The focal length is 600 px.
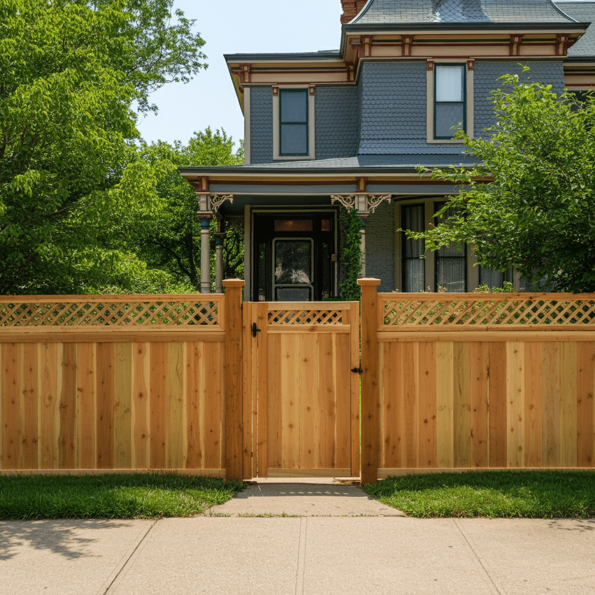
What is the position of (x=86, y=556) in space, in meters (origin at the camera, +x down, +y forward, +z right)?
(1.79, 4.17, -1.46)

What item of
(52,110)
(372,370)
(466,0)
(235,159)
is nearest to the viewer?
(372,370)

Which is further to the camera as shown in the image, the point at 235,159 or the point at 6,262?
the point at 235,159

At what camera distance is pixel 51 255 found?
25.6 ft

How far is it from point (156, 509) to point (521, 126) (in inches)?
205

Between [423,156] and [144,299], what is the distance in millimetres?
10857

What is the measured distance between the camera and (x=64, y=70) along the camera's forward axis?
24.8 feet

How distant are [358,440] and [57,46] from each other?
6.13 m

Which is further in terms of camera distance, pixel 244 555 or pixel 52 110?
pixel 52 110

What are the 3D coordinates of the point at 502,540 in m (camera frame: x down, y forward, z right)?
(1.79, 4.43, 1.51)

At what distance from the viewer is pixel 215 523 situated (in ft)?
15.8

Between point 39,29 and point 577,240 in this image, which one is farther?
point 39,29

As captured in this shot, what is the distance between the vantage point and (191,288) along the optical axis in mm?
18125

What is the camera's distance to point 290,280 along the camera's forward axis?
16.2 m

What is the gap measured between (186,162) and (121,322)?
26.7 meters

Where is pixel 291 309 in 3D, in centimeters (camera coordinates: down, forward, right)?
(12, 593, -6)

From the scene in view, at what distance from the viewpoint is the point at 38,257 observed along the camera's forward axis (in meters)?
8.00

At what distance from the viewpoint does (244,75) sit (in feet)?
53.9

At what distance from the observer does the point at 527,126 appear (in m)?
6.33

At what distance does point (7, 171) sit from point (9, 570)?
5042 mm

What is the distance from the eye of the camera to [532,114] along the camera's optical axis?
20.5 ft

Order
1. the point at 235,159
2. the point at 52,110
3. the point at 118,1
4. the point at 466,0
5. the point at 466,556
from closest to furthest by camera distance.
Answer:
the point at 466,556
the point at 52,110
the point at 118,1
the point at 466,0
the point at 235,159

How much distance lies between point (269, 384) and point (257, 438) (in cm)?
53
